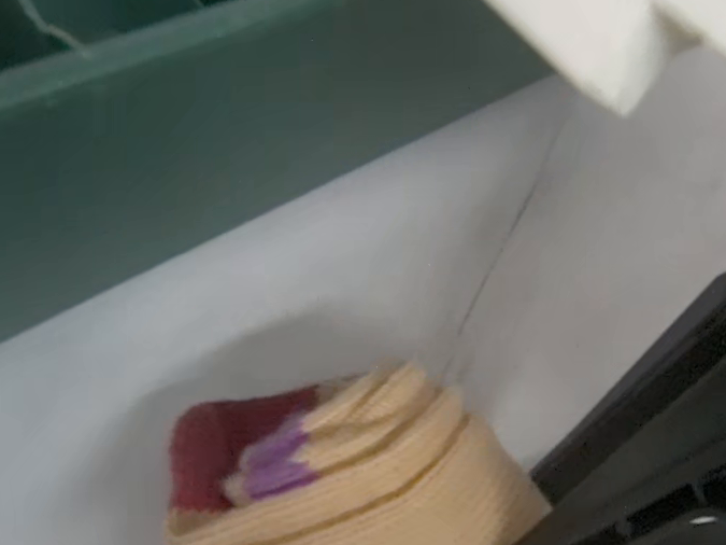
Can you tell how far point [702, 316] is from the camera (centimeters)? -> That's 12.2 cm.
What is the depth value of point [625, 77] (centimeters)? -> Around 8.8 cm.
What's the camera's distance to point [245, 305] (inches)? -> Its depth is about 7.4 in.
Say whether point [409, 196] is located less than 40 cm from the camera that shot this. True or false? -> true
